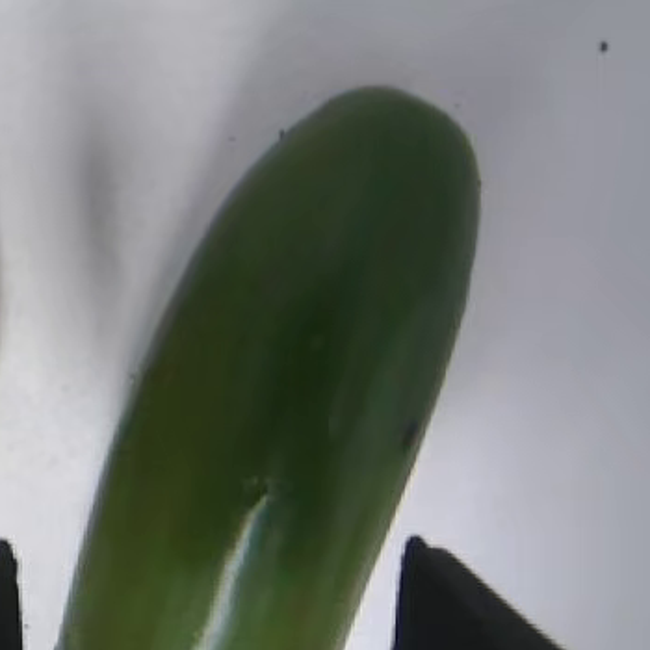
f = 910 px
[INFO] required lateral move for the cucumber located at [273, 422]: right
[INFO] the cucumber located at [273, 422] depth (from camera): 5.2 inches
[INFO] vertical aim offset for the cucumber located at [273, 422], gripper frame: up 0.7 inches
